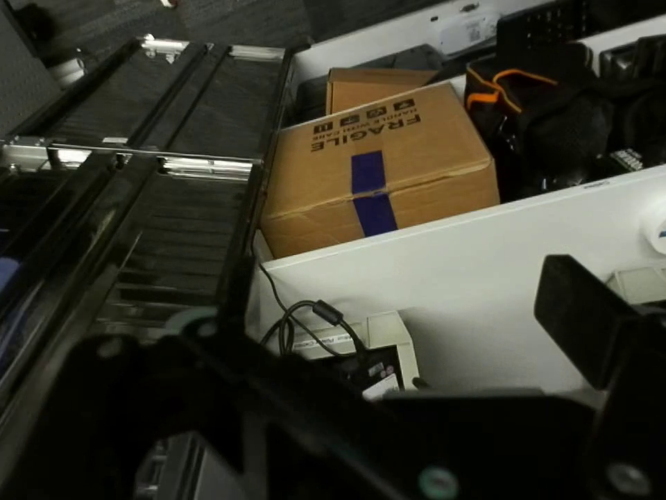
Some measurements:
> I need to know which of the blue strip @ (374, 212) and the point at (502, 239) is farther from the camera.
The blue strip @ (374, 212)
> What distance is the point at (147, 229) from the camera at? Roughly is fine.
Approx. 688 mm
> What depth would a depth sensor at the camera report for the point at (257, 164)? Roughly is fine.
Approx. 831 mm
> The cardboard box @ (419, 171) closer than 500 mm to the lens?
Nope
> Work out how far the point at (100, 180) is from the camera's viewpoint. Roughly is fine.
Approx. 757 mm
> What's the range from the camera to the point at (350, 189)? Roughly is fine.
Approx. 785 mm
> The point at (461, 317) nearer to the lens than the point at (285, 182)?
Yep
